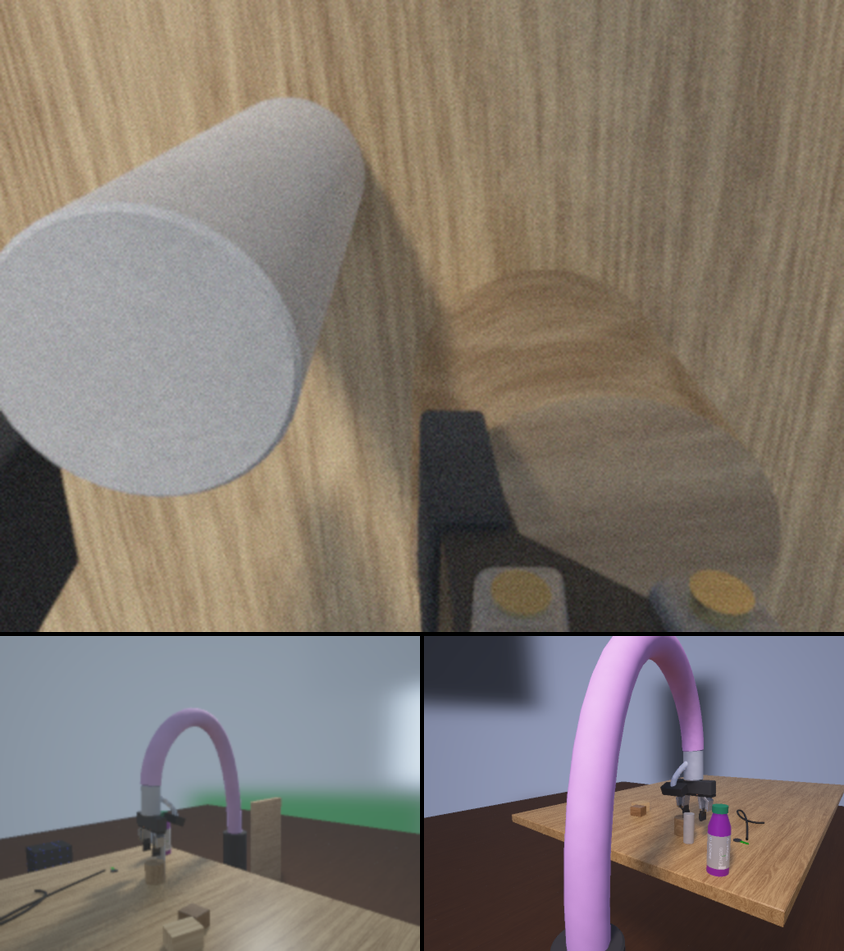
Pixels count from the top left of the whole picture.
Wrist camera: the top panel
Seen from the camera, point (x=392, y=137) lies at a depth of 13cm.
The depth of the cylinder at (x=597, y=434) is 9cm.
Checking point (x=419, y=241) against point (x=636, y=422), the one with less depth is point (x=636, y=422).
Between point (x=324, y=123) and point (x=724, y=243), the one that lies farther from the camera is point (x=724, y=243).
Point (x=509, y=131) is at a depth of 13cm.
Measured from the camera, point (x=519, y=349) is 11cm away.
